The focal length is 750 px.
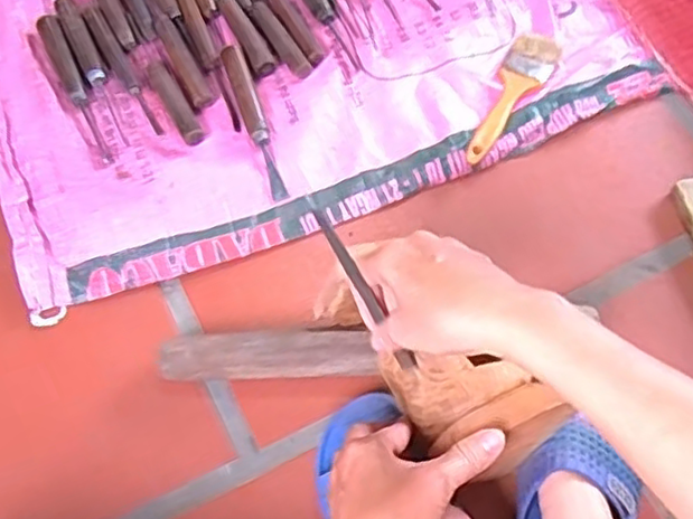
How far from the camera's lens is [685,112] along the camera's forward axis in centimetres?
72.7

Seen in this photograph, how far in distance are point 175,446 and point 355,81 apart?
1.254 ft

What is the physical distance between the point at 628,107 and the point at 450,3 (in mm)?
205

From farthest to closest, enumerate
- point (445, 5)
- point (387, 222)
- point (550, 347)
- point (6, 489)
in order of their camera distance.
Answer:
point (445, 5), point (387, 222), point (6, 489), point (550, 347)

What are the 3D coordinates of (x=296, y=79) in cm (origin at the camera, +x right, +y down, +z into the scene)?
(-4.9, -17.4, 72.3)

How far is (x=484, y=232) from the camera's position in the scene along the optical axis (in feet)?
2.278

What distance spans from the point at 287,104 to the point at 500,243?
241 mm

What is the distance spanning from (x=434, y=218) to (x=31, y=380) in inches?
14.48

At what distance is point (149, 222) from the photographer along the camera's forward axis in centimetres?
64.4

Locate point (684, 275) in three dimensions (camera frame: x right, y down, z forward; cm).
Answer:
(29.0, 1.4, 64.8)

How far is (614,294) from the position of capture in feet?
2.060

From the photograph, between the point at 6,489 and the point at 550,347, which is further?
the point at 6,489

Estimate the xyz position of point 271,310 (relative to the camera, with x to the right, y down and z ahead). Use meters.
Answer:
(-0.064, 0.044, 0.636)

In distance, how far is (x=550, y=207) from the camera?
2.272 ft

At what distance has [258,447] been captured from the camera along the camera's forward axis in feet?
1.862

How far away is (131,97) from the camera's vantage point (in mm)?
708

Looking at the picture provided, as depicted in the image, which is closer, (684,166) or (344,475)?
(344,475)

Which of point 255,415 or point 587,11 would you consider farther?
point 587,11

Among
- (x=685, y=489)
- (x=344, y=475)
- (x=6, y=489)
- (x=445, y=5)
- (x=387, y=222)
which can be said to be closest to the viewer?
(x=685, y=489)

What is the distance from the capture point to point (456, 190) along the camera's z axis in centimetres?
68.6

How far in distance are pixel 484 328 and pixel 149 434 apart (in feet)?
0.990

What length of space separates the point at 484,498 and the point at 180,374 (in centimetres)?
24.6

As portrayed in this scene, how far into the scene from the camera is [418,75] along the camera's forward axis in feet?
2.406
